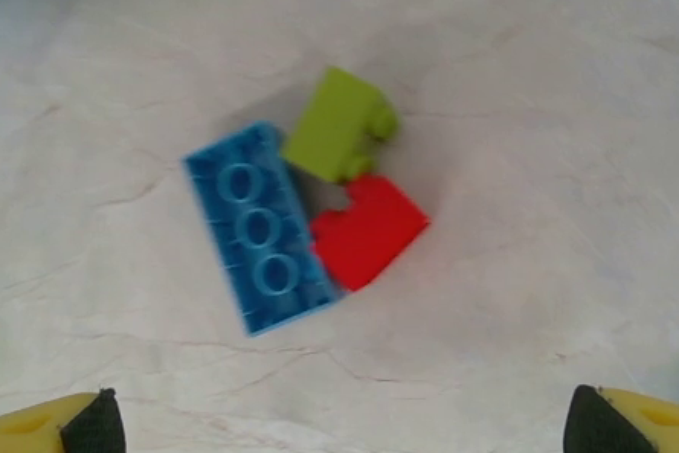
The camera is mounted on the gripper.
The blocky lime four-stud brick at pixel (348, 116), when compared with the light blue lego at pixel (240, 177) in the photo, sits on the right.
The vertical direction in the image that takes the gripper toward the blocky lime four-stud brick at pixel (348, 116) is up.
